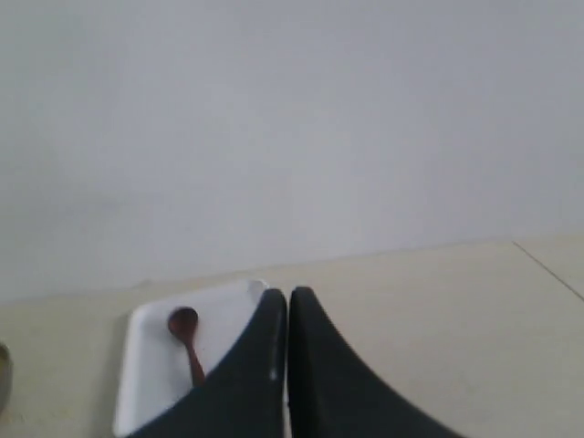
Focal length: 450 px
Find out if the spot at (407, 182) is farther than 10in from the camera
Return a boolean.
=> True
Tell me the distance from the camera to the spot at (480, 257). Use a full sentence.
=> The z-distance from the camera to the spot at (480, 257) is 27.0in.
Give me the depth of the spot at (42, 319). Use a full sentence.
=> Measured from the camera, the spot at (42, 319) is 26.2in away.
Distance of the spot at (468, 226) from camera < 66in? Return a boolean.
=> True
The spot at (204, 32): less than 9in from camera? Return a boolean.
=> False
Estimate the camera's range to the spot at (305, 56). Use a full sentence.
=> The spot at (305, 56) appears at a camera distance of 23.6in.
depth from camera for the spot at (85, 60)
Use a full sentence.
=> The camera sees the spot at (85, 60) at a depth of 23.2in.
